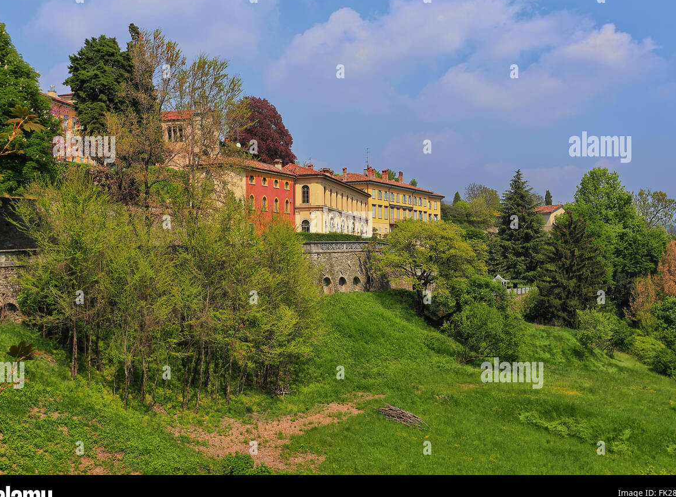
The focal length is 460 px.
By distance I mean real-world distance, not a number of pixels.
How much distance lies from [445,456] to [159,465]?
11782mm

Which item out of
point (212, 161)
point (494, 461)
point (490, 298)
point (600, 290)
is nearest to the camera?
point (494, 461)

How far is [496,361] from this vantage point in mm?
35421

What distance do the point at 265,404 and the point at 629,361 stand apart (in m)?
36.2

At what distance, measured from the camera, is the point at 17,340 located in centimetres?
2153

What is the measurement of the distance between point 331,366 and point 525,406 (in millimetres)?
12088

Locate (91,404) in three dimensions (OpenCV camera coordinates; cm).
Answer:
(-1048, 665, 1954)

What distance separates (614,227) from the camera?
6392cm

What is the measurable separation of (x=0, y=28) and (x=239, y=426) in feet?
93.6

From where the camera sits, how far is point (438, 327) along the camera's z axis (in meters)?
41.3

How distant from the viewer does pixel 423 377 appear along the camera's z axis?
31.0m

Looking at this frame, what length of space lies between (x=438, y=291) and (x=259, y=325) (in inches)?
809

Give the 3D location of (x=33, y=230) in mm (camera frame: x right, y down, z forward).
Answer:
(-15630, -906, 23647)

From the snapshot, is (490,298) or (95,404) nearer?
(95,404)

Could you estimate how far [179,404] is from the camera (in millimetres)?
23147

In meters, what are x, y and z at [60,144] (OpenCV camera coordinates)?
(-22.08, -8.27, 36.62)

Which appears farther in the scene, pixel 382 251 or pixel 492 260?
pixel 492 260

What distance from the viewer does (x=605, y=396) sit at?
28.2 metres

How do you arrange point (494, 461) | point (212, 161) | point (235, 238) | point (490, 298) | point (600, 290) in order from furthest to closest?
point (600, 290), point (490, 298), point (212, 161), point (235, 238), point (494, 461)

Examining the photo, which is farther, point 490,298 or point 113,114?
point 490,298

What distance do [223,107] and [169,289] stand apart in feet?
47.7

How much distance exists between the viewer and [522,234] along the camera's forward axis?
5762 cm

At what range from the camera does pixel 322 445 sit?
21.2 m
